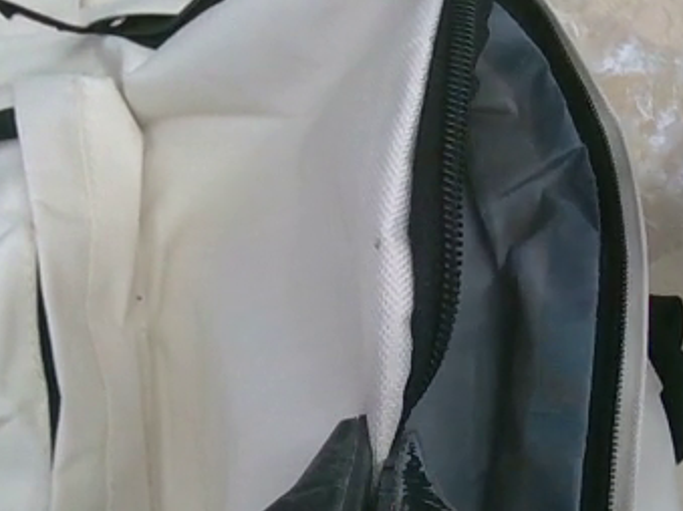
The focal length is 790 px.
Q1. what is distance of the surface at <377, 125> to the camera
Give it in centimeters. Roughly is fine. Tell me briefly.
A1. It's roughly 15 cm from the lens.

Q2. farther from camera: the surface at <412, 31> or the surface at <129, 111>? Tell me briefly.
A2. The surface at <129, 111> is deeper.

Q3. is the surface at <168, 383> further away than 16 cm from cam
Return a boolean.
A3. True

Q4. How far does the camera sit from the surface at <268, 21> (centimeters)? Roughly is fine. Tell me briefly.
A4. Around 21 cm.

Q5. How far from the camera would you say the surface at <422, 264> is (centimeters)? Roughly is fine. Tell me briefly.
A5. Looks like 13 cm.

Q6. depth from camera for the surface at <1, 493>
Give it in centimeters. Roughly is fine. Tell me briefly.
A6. It's about 24 cm away.

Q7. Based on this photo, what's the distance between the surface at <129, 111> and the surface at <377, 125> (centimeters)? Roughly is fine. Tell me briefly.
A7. Just about 16 cm.

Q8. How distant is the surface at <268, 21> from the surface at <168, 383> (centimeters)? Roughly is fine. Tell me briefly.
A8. They're about 12 cm apart.

